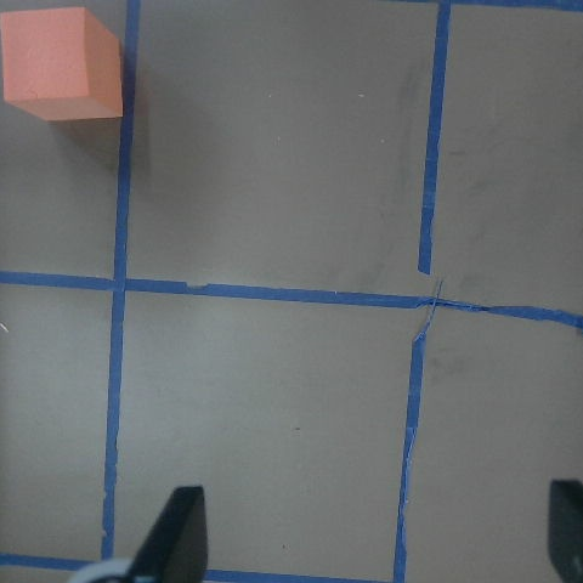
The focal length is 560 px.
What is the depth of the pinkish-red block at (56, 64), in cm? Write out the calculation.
Real size ≈ 7.9 cm
Opposite edges: (3, 67), (119, 61)
Apparent size = sqrt((119 - 3)^2 + (67 - 61)^2) = 116 px
Depth = focal length * real size / apparent size = 560 * 7.9 / 116 = 38.1 cm
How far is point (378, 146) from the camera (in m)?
0.44
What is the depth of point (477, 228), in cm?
44.6
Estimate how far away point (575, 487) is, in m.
0.14
